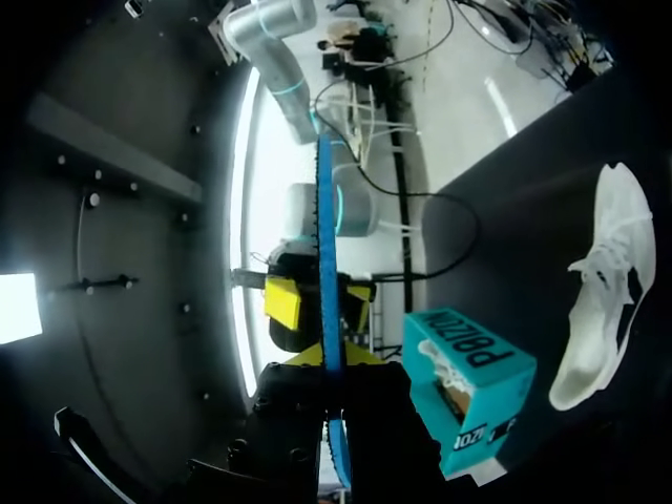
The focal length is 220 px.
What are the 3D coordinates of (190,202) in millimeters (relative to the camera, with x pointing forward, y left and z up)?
(2489, 2007, 771)

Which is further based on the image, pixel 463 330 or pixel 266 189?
pixel 266 189

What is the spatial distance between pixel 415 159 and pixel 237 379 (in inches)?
163.09

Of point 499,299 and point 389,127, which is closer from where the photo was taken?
point 499,299

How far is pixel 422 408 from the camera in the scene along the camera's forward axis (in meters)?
0.516

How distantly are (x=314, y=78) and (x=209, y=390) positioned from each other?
5770 millimetres

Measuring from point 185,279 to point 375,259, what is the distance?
275.8 centimetres

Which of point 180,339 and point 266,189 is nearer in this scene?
point 180,339

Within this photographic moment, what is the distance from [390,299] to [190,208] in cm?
323.6

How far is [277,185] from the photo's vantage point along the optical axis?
3.089 m

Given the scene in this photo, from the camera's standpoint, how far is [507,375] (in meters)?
0.243

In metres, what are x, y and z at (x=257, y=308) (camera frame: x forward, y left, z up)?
(3.133, 1.194, -0.749)

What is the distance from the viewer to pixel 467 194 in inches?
19.58

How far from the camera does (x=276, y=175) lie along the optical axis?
3.089 m

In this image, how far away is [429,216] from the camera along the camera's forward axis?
30.23 inches

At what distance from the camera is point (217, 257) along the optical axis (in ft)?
9.267

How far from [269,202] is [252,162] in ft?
2.526

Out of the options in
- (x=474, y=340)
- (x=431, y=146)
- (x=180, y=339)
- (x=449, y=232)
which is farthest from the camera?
(x=180, y=339)

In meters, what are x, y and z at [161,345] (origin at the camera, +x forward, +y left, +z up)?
(1.932, 2.169, -1.080)

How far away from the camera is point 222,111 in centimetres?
291.5

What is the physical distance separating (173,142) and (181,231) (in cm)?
130.2

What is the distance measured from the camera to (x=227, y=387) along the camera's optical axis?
289.3 cm

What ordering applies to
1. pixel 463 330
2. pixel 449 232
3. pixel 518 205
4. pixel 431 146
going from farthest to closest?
1. pixel 431 146
2. pixel 449 232
3. pixel 463 330
4. pixel 518 205
